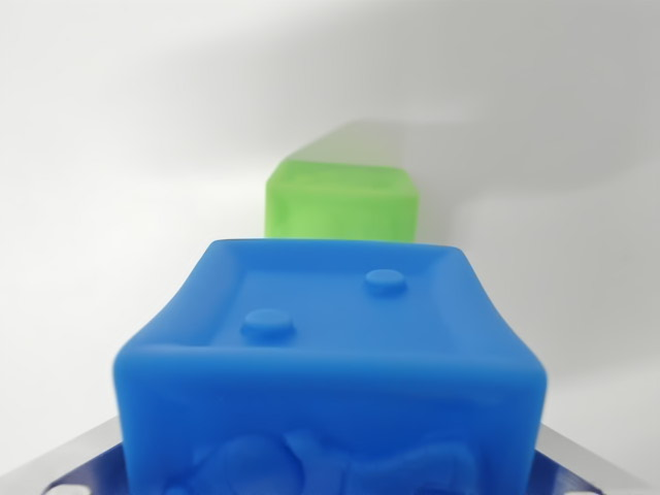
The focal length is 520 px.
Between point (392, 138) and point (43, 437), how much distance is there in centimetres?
23.0

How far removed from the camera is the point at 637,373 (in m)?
0.253

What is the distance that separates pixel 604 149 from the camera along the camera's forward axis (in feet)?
0.730

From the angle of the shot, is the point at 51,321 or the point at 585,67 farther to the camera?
the point at 51,321

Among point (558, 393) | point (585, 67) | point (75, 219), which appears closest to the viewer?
point (585, 67)

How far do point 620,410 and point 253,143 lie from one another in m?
0.218

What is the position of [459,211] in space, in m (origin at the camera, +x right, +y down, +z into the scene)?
(0.054, -0.016, 0.231)

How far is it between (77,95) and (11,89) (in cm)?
2.8

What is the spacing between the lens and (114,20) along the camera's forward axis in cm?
21.1

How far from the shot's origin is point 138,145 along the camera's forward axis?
0.225 meters

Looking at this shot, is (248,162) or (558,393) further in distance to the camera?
(558,393)

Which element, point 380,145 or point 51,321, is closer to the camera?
point 380,145

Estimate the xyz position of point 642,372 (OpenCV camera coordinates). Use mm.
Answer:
(146, 59, 253)

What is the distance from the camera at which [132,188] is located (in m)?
0.230

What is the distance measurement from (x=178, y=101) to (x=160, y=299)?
0.298 ft

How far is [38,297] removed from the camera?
0.246 m

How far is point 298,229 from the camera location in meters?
0.185

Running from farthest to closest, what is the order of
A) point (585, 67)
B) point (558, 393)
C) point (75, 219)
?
point (558, 393) → point (75, 219) → point (585, 67)

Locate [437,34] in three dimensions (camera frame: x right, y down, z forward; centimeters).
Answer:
(4.0, -8.6, 21.1)

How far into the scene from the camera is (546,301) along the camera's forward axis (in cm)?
24.3

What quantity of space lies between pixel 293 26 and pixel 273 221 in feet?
0.275

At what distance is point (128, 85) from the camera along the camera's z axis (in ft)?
0.715

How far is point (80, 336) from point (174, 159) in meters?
0.099
